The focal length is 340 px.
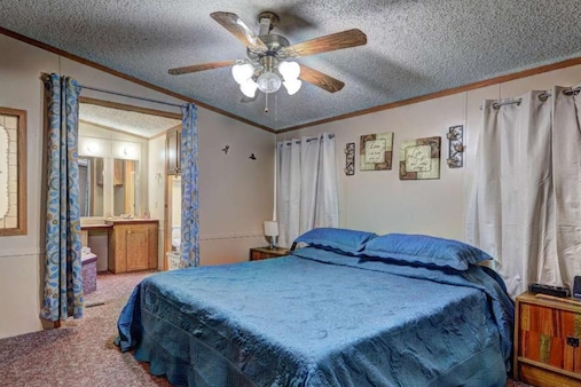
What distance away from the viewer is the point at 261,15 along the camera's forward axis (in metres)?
2.37

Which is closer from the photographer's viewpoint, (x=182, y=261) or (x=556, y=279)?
(x=556, y=279)

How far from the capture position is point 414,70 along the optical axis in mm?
3004

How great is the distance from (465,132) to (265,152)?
2639 mm

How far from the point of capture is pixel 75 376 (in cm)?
224

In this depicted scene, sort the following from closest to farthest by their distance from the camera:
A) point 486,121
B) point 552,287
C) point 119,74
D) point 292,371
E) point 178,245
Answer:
1. point 292,371
2. point 552,287
3. point 486,121
4. point 119,74
5. point 178,245

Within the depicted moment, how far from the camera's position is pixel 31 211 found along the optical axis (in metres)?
3.00

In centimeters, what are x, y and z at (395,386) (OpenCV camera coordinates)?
(47, 88, 156)

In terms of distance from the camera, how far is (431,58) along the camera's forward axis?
280 cm

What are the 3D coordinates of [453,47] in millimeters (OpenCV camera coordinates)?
(1173, -1058, 2621)

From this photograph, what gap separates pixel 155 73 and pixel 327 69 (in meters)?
1.79

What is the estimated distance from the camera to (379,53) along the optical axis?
109 inches

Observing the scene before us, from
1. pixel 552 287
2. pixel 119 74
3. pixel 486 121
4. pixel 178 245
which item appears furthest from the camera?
pixel 178 245

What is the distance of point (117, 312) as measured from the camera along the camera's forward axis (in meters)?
3.57

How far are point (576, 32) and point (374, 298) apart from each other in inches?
83.4

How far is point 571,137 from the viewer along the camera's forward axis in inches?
100

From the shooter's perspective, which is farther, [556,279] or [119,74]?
[119,74]

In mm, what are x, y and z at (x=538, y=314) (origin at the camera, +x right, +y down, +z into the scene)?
(1634, 807, 2363)

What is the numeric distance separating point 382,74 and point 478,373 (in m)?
2.39

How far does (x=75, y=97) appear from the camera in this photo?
315cm

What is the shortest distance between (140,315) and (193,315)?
97cm

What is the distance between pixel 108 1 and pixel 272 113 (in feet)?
7.76

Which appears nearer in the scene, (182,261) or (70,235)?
(70,235)
